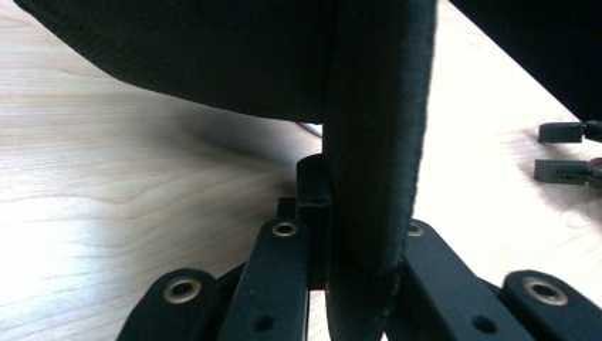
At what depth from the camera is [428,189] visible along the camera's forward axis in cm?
25.5

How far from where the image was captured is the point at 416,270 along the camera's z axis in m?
0.063

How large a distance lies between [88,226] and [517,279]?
0.176 m

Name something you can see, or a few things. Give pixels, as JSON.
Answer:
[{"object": "brim", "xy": [376, 164]}]

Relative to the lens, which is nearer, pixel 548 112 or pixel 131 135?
pixel 131 135

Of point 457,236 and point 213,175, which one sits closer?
point 213,175

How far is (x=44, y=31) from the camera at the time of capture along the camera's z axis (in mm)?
216

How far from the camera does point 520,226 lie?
26.7 cm

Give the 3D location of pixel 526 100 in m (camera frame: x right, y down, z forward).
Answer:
(0.322, -0.101, 0.437)

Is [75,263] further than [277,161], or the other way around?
[277,161]

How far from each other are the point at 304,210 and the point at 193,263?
0.102 m

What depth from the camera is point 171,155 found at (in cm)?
19.3

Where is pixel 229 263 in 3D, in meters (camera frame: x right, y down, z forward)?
(-0.039, 0.050, 0.167)

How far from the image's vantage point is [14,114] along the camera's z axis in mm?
174

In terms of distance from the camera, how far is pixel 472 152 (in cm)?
30.9

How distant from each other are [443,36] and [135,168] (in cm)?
47.8

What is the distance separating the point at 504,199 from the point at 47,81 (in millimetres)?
370

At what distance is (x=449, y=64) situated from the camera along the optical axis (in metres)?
0.416
